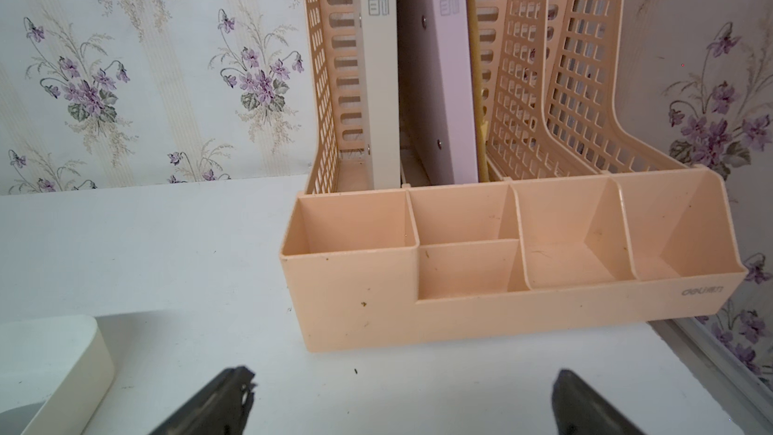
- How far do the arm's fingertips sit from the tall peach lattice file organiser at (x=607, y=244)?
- 23.5 cm
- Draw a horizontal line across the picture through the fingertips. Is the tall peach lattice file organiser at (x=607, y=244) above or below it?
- above
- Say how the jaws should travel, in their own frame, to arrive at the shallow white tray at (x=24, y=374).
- 26.4 cm to the left, 11.4 cm down, 8.7 cm forward
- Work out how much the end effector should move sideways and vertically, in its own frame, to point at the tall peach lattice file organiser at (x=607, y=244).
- 17.3 cm to the right, 5.0 cm down
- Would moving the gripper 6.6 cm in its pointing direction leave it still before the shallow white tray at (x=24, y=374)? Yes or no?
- yes
